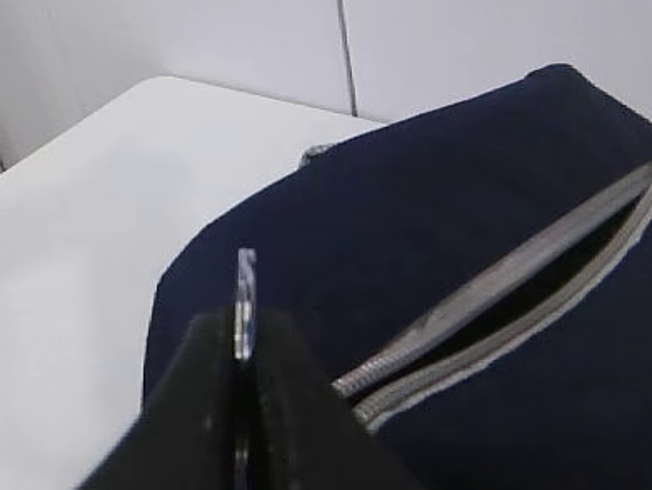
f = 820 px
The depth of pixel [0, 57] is 103.5 cm.
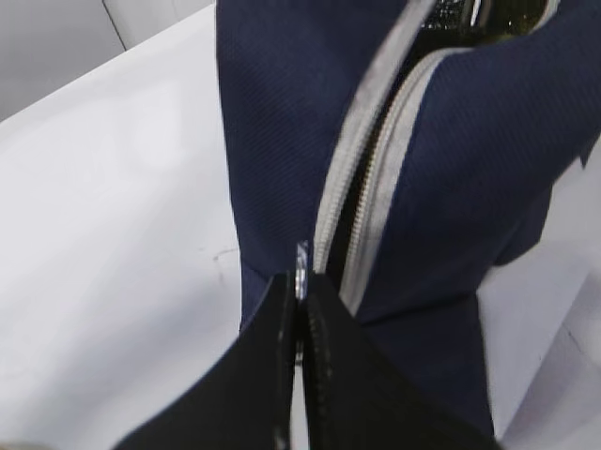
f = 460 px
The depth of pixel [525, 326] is 26.7 cm.
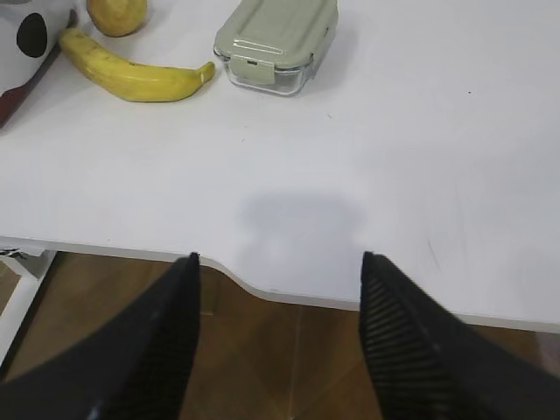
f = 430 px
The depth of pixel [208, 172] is 40.8 cm.
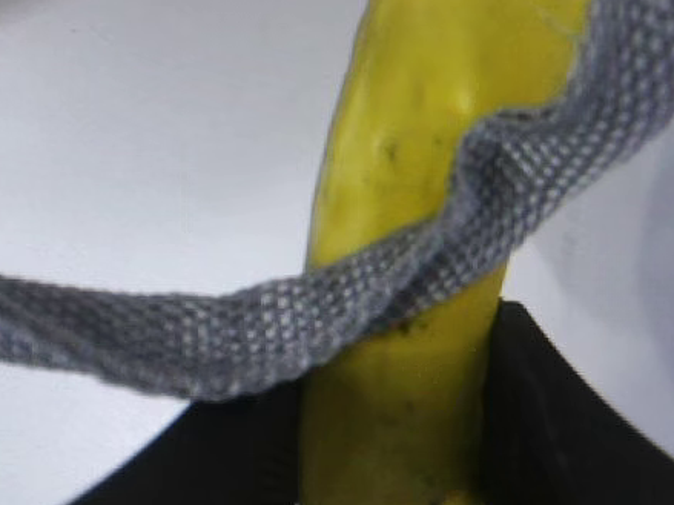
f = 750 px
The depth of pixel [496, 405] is 9.8 cm.
